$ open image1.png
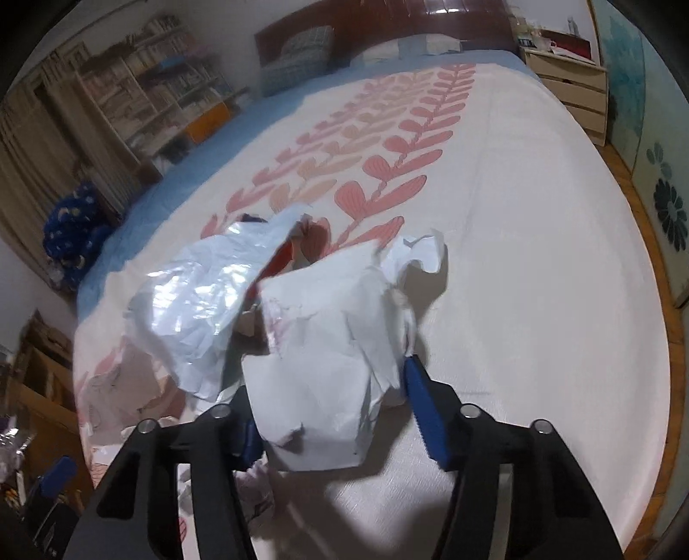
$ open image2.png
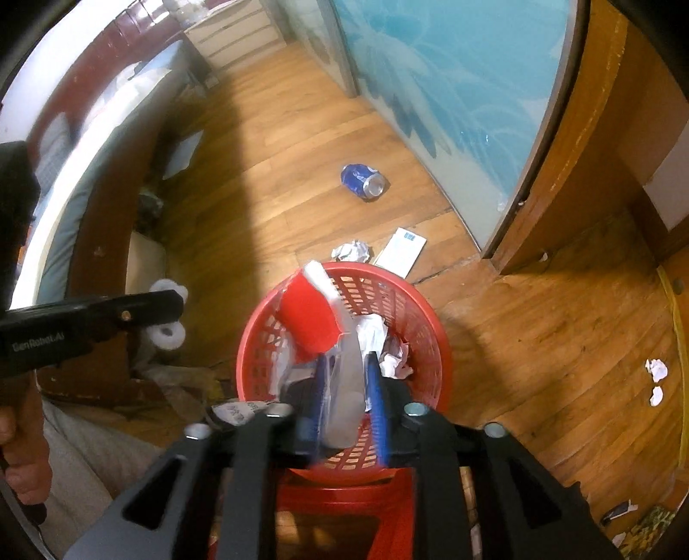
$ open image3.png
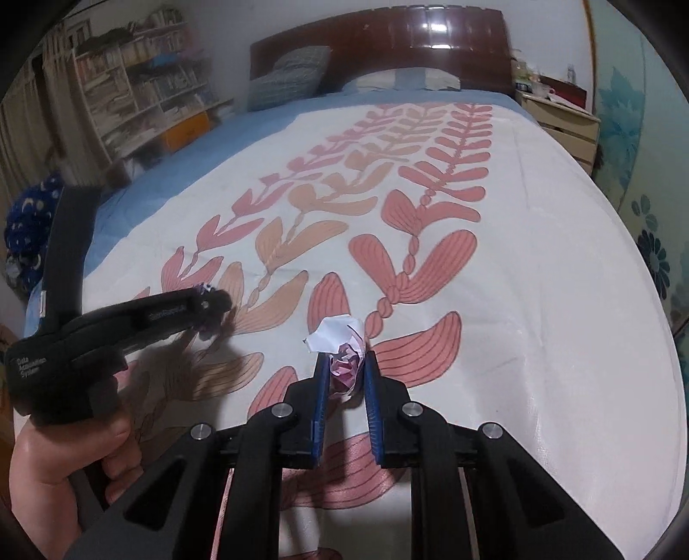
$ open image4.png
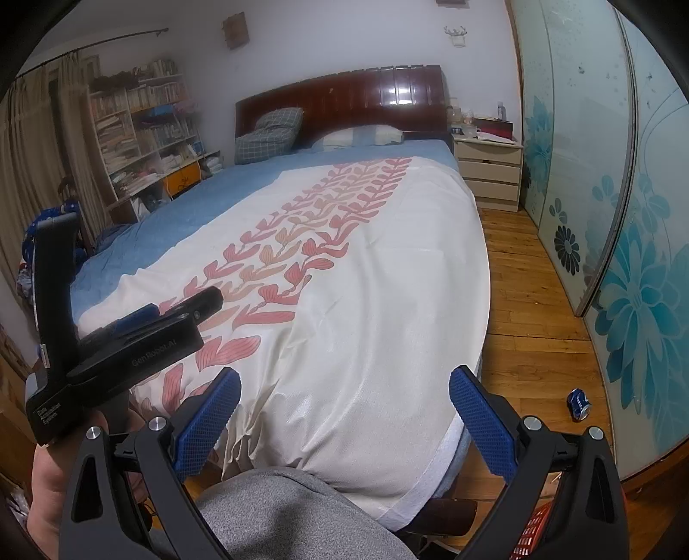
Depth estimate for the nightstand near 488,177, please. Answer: 148.6 cm.
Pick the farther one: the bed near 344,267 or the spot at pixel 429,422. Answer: The bed near 344,267.
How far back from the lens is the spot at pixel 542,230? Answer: 124.7 cm.
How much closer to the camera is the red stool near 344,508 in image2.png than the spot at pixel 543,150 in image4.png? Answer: 76.2 cm.
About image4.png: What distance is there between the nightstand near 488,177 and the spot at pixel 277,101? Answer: 178.2 cm.
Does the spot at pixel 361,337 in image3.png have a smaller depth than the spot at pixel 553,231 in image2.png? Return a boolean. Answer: True
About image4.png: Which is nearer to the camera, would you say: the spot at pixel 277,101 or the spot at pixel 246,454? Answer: The spot at pixel 246,454.
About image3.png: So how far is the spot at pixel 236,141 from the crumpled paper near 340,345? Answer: 84.4 cm.
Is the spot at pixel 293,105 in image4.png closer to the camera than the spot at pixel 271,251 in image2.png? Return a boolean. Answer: False
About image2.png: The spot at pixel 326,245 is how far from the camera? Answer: 63.7 cm.
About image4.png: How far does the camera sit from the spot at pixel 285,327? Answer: 31.5 cm.
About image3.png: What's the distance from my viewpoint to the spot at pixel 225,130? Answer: 102.8 cm.
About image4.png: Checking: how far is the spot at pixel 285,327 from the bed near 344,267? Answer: 15.2 cm.
